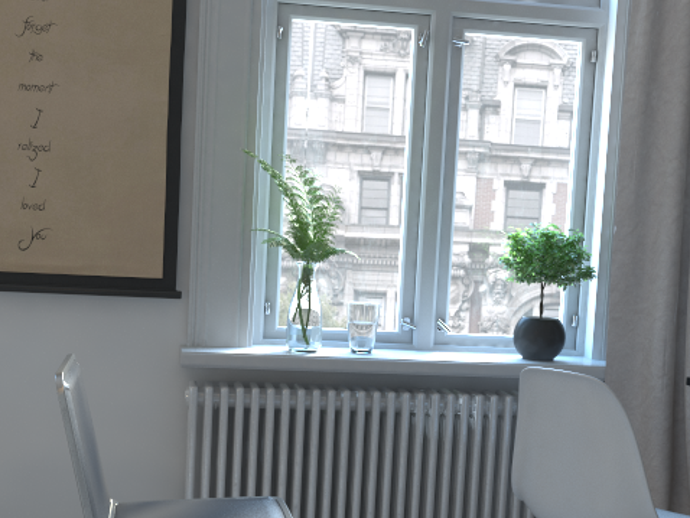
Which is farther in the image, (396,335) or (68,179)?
(396,335)

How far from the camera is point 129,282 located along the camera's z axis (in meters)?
3.63

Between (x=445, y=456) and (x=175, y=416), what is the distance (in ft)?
2.60

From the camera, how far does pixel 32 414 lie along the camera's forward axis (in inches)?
143

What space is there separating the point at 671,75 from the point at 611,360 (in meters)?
0.82

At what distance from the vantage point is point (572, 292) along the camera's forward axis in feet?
13.0

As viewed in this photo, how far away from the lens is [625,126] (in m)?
3.63

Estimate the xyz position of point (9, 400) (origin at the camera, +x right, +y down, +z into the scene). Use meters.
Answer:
(-0.95, 0.40, 3.63)

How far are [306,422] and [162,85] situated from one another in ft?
3.43

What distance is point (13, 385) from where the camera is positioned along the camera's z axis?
3.63 m

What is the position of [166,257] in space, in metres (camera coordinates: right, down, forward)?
(-0.50, 0.00, 3.64)

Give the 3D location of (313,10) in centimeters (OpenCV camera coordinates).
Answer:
(-9, -72, 381)

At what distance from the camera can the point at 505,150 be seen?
394 centimetres

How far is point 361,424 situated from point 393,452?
19 centimetres

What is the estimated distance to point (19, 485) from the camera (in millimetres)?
3643

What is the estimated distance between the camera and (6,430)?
3.63 meters

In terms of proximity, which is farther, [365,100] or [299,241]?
[365,100]

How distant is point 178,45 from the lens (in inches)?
143

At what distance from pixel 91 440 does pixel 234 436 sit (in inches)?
31.5

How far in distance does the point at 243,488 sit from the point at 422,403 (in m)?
0.59
